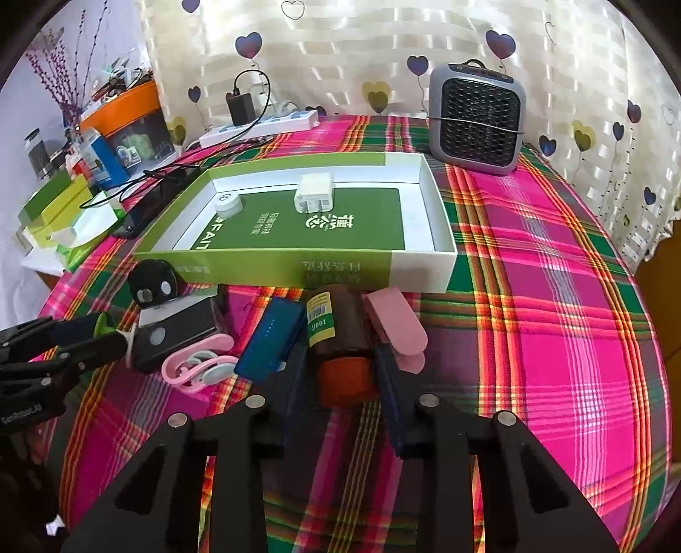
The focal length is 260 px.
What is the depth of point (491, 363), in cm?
12.3
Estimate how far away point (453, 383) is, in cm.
12.0
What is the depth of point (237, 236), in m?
0.214
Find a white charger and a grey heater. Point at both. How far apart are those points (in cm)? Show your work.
White charger: at (313, 196), depth ≈ 21.3 cm
Grey heater: at (476, 116), depth ≈ 21.4 cm
Offset across the image ≈ 20.6 cm
Depth offset = 21.4 − 21.3 = 0.1 cm
Total distance = √(offset across the image² + depth offset²) = √(20.6² + 0.1²) = 20.6 cm
